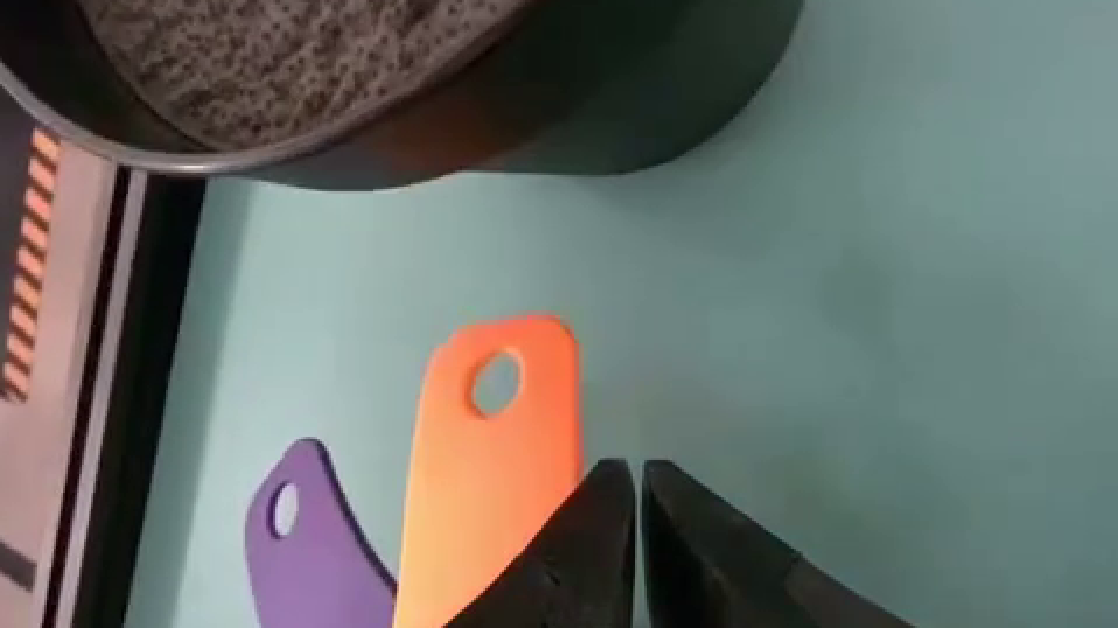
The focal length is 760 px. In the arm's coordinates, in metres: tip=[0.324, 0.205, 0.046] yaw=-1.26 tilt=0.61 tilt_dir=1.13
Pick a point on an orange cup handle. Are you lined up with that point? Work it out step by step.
Orange cup handle: pixel (491, 482)
Going straight down, the gripper lands at: (722, 467)
Gap right in the image ≈ -0.023 m
Gap up in the image ≈ 0.001 m
Image right, in the arm's axes = (cos(yaw), sin(yaw)) = (cos(-1.26), sin(-1.26)) = (0.306, -0.952)
Image up, in the arm's axes = (-sin(yaw), cos(yaw)) = (0.952, 0.306)
Move = gap right × image right + gap up × image up = -0.023 × (0.306, -0.952) + 0.001 × (0.952, 0.306) = (-0.006, 0.022) m
Target = tip + move = (0.324, 0.205) + (-0.006, 0.022) = (0.318, 0.227) m
Length of the move = √((-0.006)² + 0.022²) = 0.023 m
Lined up (within 0.02 m)? 0.023 ≥ 0.02, so no
